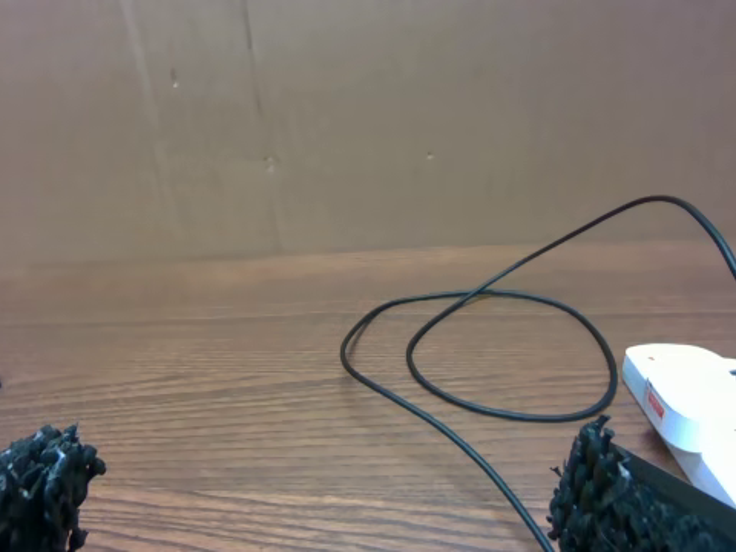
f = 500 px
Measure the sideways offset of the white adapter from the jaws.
Right by 21.8 centimeters
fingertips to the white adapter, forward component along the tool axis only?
13.9 centimeters
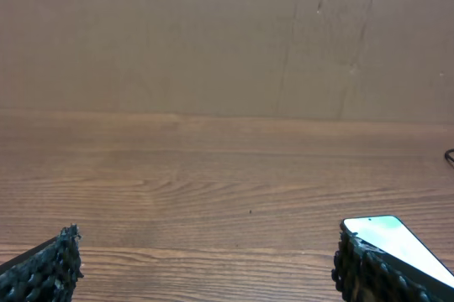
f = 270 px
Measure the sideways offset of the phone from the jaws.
Right by 20.3 centimeters
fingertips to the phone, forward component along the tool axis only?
17.8 centimeters
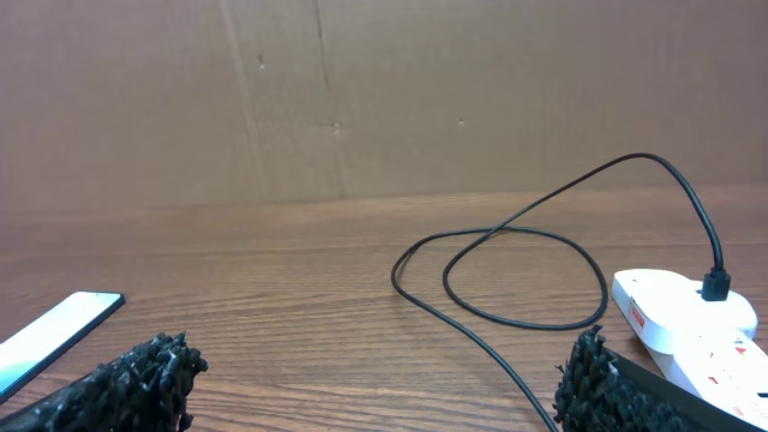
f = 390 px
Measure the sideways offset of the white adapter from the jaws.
Right by 21.6 centimeters
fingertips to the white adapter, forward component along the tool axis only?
13.9 centimeters
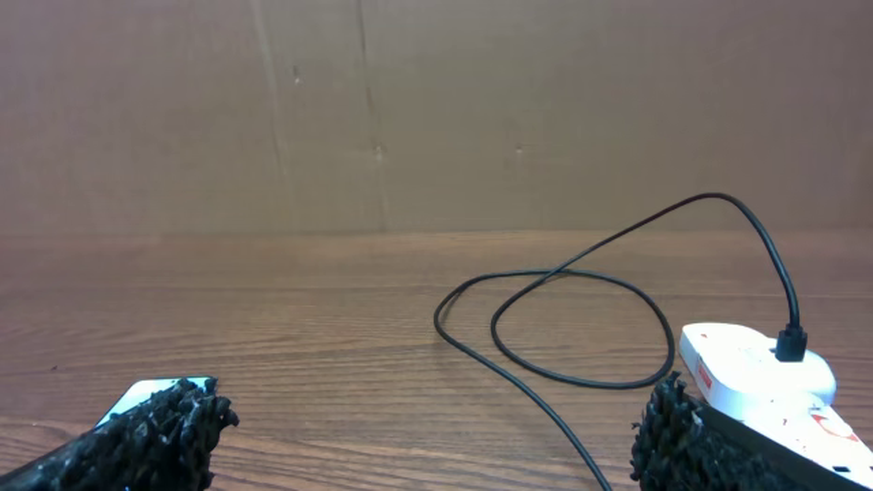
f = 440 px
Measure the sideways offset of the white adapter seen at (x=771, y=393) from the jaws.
Right by 20.4 centimeters
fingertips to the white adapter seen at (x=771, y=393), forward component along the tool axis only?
13.3 centimeters
